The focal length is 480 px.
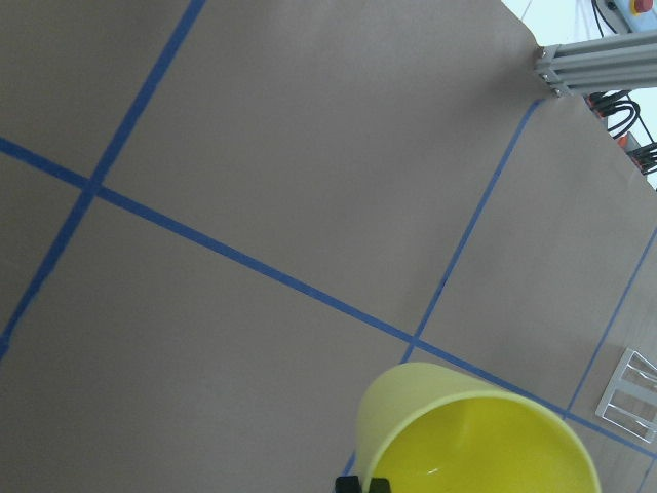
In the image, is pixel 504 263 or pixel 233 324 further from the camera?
pixel 504 263

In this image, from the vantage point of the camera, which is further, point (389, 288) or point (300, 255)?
point (389, 288)

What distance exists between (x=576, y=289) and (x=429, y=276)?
0.999ft

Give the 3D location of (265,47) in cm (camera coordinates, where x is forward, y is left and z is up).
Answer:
(42.9, 5.7, 18.1)

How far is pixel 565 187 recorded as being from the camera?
0.675 meters

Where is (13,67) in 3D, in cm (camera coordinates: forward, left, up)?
(34.4, 22.8, 13.2)

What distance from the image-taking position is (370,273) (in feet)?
1.764

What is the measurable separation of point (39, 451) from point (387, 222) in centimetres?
39.4

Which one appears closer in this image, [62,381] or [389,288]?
[62,381]

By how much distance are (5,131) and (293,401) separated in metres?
0.364

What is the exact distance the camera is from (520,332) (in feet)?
2.271

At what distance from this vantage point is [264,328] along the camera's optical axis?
0.487 meters

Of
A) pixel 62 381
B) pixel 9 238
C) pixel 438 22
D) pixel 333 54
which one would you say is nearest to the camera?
pixel 9 238

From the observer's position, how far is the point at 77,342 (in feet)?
1.321

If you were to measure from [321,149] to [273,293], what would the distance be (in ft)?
0.500

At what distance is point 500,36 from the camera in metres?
0.560

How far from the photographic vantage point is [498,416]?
0.223m

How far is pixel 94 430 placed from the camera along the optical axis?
0.424 meters

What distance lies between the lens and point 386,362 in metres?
0.576

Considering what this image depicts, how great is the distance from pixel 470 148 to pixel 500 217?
107mm

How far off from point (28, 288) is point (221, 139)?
198 mm

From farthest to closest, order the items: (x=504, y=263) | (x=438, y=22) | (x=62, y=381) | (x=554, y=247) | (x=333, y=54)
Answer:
(x=554, y=247) → (x=504, y=263) → (x=438, y=22) → (x=333, y=54) → (x=62, y=381)

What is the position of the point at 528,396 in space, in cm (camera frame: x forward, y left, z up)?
(73.7, -30.8, -22.8)
